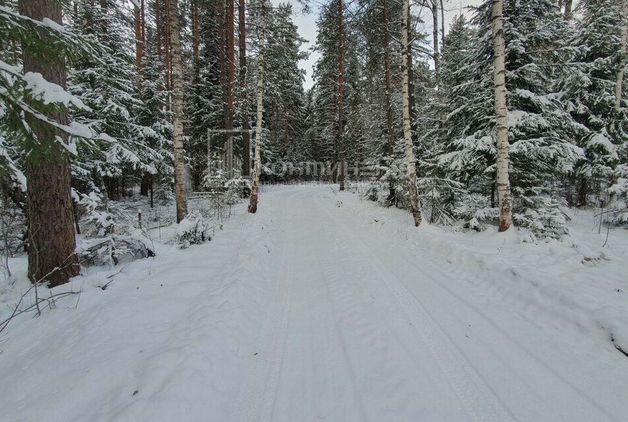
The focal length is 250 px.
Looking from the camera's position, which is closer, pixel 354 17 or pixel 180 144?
pixel 180 144

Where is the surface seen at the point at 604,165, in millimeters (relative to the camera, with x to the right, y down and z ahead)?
(11829, -1879, 10183)

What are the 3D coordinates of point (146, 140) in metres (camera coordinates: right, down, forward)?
(-7.51, -3.20, 11.43)

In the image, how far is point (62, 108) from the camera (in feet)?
10.0

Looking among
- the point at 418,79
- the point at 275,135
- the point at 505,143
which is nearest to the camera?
the point at 505,143

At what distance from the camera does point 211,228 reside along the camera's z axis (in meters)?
7.39

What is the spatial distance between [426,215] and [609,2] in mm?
10920

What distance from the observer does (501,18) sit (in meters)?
5.57

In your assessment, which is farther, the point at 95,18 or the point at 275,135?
the point at 275,135

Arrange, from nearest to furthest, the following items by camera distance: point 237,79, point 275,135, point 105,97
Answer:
1. point 105,97
2. point 237,79
3. point 275,135

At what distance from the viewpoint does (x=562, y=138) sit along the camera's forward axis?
23.6 ft

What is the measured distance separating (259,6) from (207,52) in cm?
943

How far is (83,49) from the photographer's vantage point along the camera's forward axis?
10.4 ft

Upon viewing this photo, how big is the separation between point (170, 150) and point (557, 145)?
14448 mm

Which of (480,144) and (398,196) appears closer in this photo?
(480,144)

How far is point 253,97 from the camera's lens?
13.3 metres

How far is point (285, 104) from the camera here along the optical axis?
2477 centimetres

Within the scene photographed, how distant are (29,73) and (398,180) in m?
10.6

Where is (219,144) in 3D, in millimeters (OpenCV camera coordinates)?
(-6143, -4407, 16623)

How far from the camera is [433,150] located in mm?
10639

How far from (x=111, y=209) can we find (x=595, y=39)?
61.2ft

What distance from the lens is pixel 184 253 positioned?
5.62 meters

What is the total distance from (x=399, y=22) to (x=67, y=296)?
1323 centimetres
